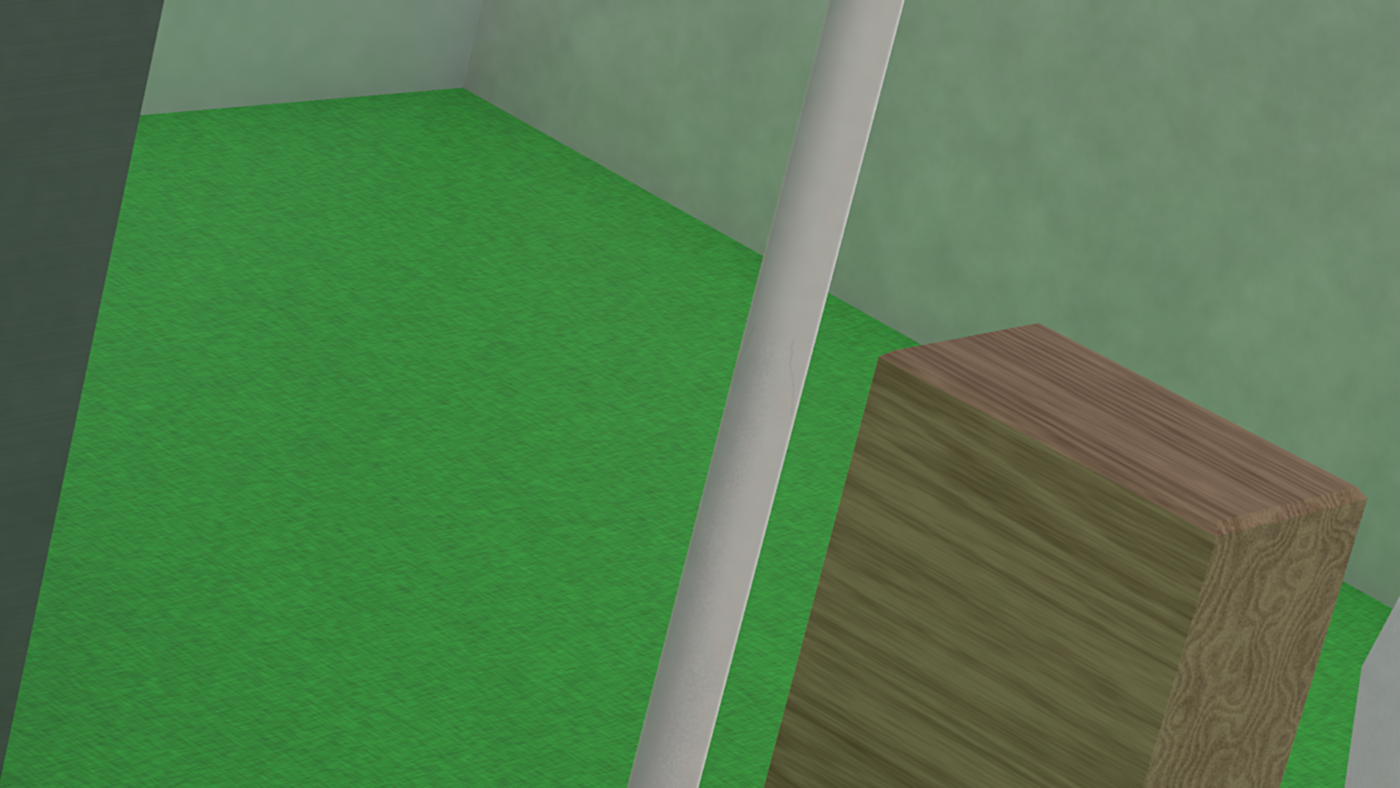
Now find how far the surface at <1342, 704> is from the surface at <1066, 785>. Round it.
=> 1.6 m.
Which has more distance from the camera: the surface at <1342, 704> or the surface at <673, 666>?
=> The surface at <1342, 704>.
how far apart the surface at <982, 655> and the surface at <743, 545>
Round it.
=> 1.4 m.
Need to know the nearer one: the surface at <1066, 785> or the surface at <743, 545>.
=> The surface at <743, 545>.
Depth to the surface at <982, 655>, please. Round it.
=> 2.1 m.
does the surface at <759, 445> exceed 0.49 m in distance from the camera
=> Yes.
